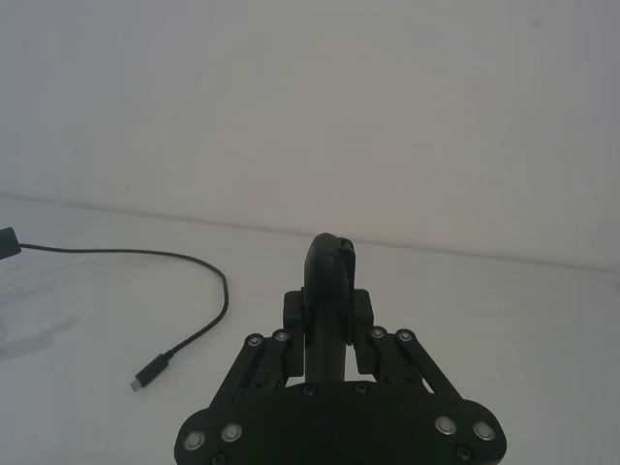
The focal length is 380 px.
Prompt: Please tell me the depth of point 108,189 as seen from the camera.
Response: roughly 660 mm

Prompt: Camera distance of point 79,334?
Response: roughly 336 mm

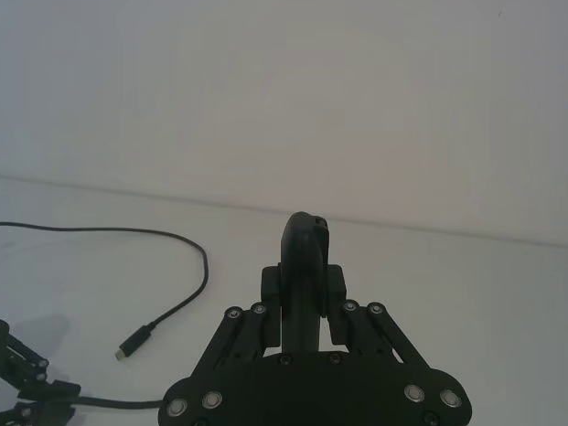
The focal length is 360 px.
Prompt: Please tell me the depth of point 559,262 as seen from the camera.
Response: roughly 412 mm

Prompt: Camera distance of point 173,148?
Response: roughly 604 mm

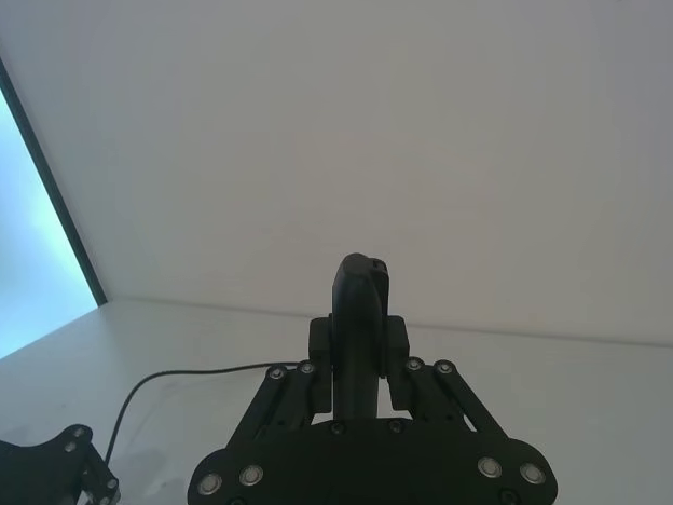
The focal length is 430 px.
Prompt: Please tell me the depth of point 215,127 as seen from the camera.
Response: roughly 624 mm

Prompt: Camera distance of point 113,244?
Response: roughly 854 mm

